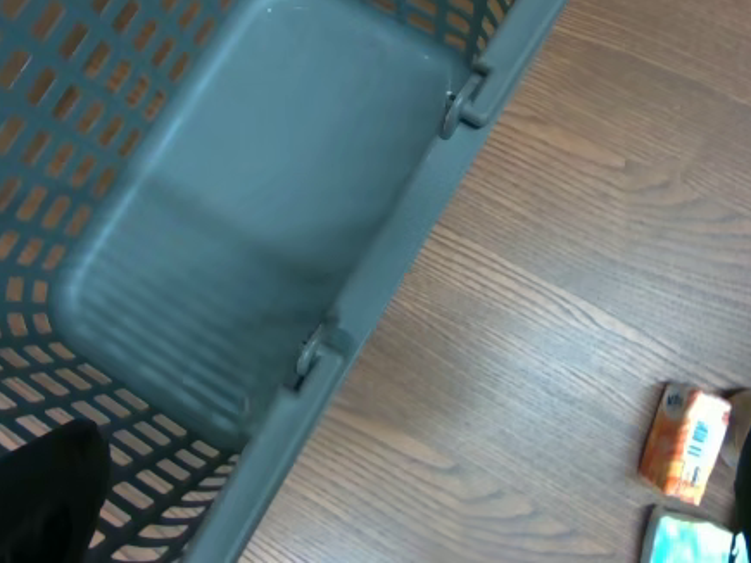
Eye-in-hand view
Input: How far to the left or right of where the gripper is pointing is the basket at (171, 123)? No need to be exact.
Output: Left: 195 mm.
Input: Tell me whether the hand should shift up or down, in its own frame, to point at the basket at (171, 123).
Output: Down.
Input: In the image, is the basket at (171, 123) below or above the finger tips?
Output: Above.
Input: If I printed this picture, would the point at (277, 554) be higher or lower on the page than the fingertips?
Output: Lower.
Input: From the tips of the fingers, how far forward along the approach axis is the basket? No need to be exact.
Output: About 393 mm.
